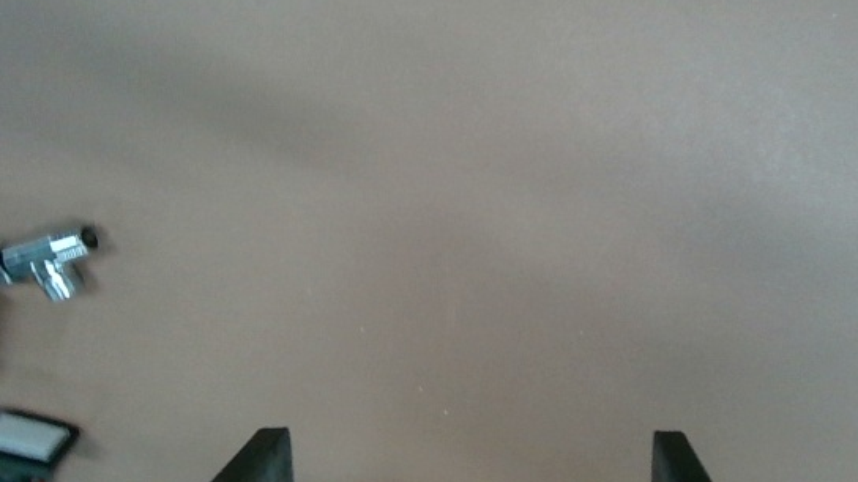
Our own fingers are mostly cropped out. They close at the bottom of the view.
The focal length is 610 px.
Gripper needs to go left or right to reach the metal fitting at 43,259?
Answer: left
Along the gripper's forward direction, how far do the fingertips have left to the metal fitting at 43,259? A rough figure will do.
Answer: 184 mm
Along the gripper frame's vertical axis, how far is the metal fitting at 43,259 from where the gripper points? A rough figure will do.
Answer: up: 32 mm
